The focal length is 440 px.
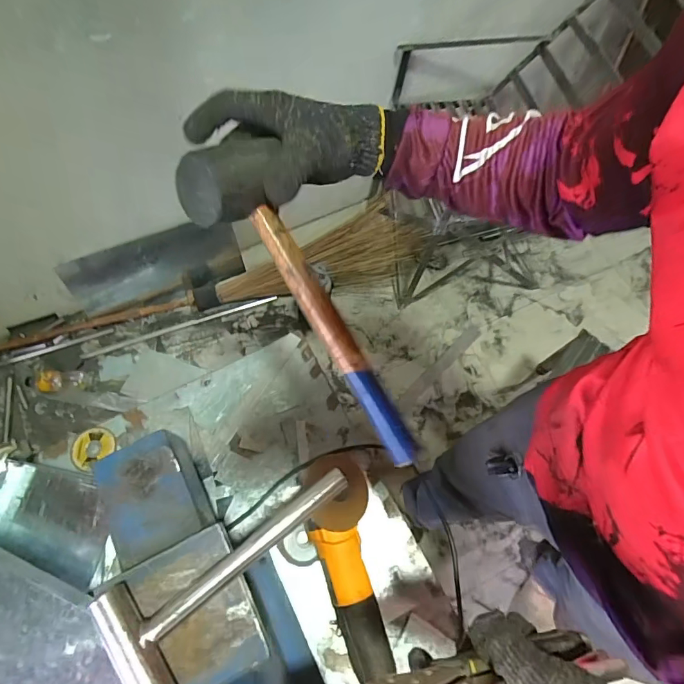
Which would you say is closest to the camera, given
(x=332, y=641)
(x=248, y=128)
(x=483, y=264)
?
(x=248, y=128)

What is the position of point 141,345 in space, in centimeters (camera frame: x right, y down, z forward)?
(-61.3, 1.2, 132.4)

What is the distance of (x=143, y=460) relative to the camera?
55.2cm

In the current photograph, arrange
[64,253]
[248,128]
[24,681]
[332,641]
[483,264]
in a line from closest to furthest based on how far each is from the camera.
[248,128] < [24,681] < [332,641] < [64,253] < [483,264]

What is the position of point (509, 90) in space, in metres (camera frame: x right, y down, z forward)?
(0.462, -0.699, 1.238)

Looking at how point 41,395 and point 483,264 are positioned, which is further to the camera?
point 483,264

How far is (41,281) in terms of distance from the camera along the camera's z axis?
1.196m

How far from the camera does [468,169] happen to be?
1.313 ft

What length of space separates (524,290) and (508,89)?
59.2cm

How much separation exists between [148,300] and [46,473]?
2.569 feet

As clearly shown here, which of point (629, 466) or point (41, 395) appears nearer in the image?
point (629, 466)

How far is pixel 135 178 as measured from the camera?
1.067 meters

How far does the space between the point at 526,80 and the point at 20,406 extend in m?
1.769

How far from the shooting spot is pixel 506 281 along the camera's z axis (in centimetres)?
145.9

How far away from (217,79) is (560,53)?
100.6cm

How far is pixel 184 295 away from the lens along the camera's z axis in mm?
1373

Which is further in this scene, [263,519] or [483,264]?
[483,264]

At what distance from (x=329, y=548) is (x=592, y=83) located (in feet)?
5.253

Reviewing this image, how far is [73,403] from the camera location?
121.6 cm

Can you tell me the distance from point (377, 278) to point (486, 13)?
0.740m

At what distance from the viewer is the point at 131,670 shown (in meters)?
0.433

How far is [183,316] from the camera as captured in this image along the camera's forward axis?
1.364 meters

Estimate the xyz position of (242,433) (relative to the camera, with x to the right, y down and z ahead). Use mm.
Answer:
(-167, 153, 743)
